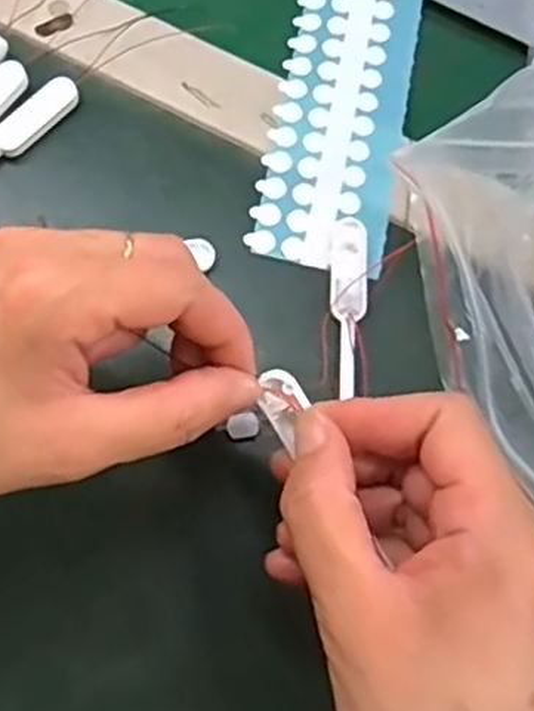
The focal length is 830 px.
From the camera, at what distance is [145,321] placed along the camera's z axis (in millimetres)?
240

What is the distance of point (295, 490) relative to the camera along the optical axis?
248mm

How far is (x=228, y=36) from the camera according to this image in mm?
377

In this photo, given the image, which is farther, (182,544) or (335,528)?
(182,544)

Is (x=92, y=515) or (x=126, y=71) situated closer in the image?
(x=92, y=515)

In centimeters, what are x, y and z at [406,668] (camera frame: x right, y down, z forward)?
(3.4, 7.6, 22.6)

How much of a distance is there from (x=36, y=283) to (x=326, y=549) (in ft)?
0.351

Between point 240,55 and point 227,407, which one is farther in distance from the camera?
point 240,55

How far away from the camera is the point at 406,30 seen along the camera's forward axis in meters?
0.384

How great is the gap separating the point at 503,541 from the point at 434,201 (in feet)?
0.454

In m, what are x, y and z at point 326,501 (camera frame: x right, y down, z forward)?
(0.016, 0.039, 0.242)

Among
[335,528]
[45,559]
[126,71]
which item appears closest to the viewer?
[335,528]

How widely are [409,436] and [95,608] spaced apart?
14.0cm

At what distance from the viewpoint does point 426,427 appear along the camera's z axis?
9.94 inches

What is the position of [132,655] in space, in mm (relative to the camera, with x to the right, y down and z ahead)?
(-50, 106, 316)

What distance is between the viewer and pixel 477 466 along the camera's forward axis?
24.2 cm

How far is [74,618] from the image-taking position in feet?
1.036

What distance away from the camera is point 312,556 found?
0.239 meters

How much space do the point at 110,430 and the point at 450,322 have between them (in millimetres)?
134

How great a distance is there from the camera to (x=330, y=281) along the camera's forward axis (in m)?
0.353

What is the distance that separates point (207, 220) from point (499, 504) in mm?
178

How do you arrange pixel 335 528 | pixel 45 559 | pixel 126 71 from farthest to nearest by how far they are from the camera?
pixel 126 71, pixel 45 559, pixel 335 528

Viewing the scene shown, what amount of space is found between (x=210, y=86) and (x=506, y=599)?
25.1 centimetres
